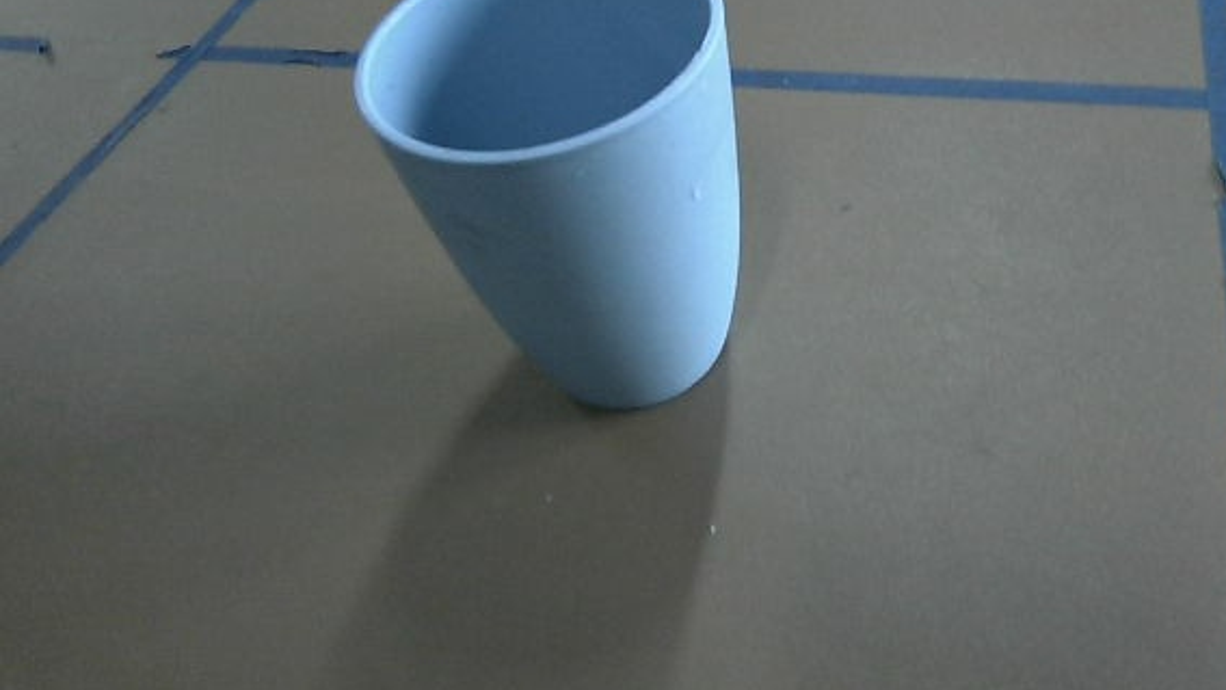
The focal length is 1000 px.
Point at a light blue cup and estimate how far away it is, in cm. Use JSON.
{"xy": [545, 89], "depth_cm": 26.2}
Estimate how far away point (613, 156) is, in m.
0.190
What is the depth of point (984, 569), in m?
0.224
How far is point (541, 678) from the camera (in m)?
0.223
